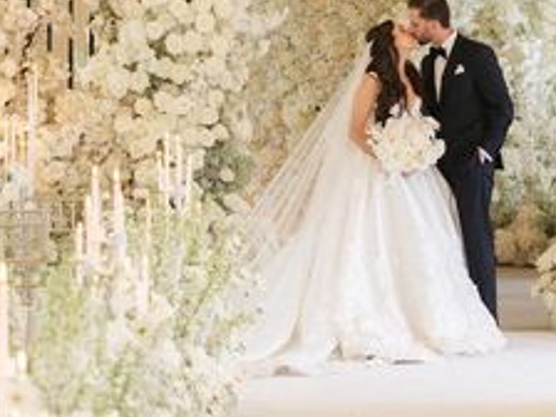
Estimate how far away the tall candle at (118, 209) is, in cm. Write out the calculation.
Endpoints: (119, 171), (119, 259)
Actual size: about 28.8 cm
Size in pixels = 259 - 171 = 88 px
Focal length: about 2420 px
Depth = focal length * actual size / size in pixels = 2420 * 28.8 / 88 = 792.0 cm
